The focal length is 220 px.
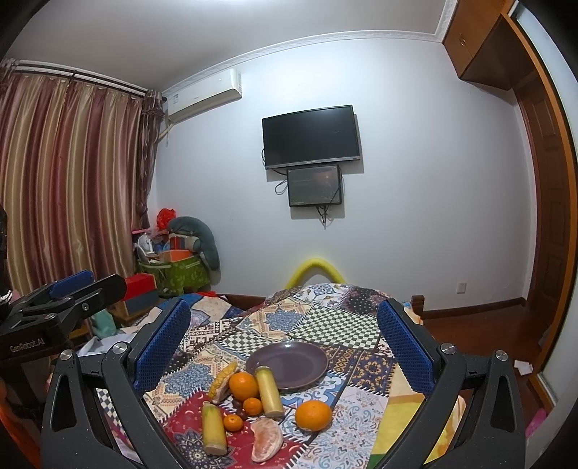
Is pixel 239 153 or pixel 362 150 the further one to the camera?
pixel 239 153

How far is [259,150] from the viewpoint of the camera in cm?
172.1

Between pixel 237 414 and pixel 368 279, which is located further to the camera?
pixel 368 279

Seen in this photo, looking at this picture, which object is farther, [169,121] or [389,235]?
[169,121]

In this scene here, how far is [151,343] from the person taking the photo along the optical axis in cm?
7.3

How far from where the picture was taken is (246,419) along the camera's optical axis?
0.304m

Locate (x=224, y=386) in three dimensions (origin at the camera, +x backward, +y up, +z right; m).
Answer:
(-0.363, -0.291, -0.114)

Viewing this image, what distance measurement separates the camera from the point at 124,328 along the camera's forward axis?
849 millimetres

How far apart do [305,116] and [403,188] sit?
89.7 centimetres

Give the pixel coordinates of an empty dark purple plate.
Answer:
[287,363]

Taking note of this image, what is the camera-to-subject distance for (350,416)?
11.50 inches

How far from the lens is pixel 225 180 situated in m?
1.853

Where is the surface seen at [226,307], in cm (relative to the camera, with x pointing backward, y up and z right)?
(-120.7, -38.6, -31.6)

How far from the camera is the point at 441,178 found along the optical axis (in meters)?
1.305

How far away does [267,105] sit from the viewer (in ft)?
5.380

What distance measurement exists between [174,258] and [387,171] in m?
1.760

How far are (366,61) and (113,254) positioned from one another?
2686mm

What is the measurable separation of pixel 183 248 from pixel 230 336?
1.406m
